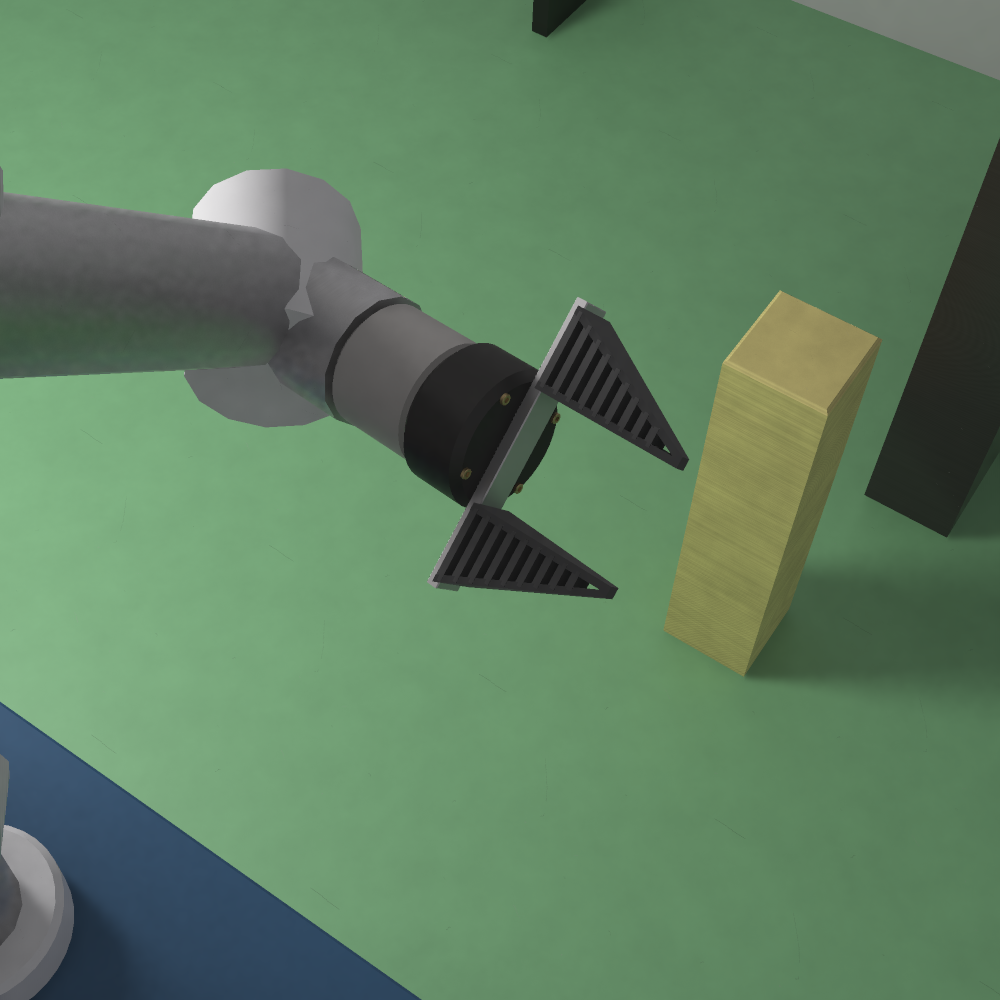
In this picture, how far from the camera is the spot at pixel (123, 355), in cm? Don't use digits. Fifty-four centimetres.
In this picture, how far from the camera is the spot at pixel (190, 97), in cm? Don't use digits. Two hundred forty-four centimetres.
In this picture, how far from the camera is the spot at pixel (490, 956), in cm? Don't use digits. One hundred sixty-two centimetres.
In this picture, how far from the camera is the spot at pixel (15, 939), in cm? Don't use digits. Eighty-two centimetres.
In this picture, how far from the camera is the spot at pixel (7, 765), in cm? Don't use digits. Seventy-eight centimetres.
